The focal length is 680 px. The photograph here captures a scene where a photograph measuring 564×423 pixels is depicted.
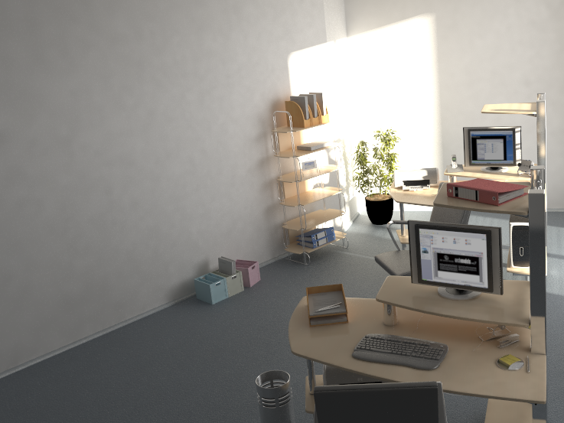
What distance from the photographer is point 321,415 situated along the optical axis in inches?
109

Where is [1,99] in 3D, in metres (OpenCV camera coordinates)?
(-2.06, -0.83, 5.06)

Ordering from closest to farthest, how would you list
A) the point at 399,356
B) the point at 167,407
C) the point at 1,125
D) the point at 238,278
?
the point at 399,356
the point at 167,407
the point at 1,125
the point at 238,278

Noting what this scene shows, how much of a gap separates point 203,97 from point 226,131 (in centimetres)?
41

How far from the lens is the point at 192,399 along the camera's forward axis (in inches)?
186

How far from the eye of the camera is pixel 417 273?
382 centimetres

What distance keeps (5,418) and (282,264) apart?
3.02 metres

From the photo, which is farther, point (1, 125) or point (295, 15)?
point (295, 15)

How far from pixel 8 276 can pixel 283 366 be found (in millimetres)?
2206

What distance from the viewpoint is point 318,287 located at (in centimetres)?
419

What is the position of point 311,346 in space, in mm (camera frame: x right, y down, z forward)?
(163, 732, 3706)

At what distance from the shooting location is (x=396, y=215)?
8.14 meters

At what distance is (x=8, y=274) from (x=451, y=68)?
506cm

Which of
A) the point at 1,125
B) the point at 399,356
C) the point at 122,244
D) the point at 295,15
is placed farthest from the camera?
the point at 295,15

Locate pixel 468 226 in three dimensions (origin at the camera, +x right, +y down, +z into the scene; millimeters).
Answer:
(991, 77, 3565)

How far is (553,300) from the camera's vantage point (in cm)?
550

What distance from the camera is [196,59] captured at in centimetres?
613

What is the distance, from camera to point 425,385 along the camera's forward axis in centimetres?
264

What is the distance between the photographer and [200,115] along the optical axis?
625cm

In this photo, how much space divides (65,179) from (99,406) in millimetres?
1800

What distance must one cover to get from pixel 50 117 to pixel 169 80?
1120 millimetres

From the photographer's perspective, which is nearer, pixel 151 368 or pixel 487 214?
pixel 151 368

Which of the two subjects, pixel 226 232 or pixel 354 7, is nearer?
pixel 226 232
